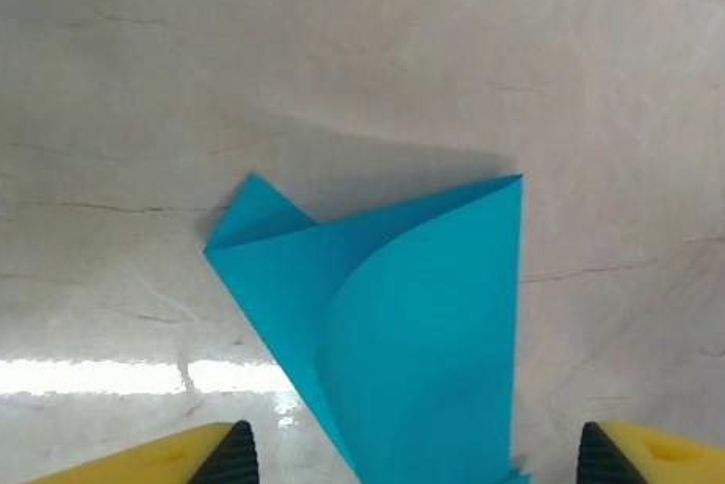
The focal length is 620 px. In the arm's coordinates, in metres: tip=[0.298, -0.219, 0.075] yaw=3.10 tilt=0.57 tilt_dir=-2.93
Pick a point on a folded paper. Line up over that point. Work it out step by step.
Folded paper: at (420, 345)
Where the gripper would land: (281, 313)
Error right in the image: about 0.036 m
Error up in the image: about -0.019 m
Image right, in the arm's axes = (cos(yaw), sin(yaw)) = (cos(3.10), sin(3.10)) = (-0.999, 0.042)
Image up, in the arm's axes = (-sin(yaw), cos(yaw)) = (-0.042, -0.999)
Move = error right * image right + error up * image up = 0.036 * (-0.999, 0.042) + (-0.019) * (-0.042, -0.999) = (-0.035, 0.020) m
Target = tip + move = (0.298, -0.219) + (-0.035, 0.020) = (0.263, -0.199) m
Distance to move = sqrt((-0.035)^2 + 0.020^2) = 0.040 m
Lined up before moving (within 0.02 m)? 0.040 >= 0.02, so no
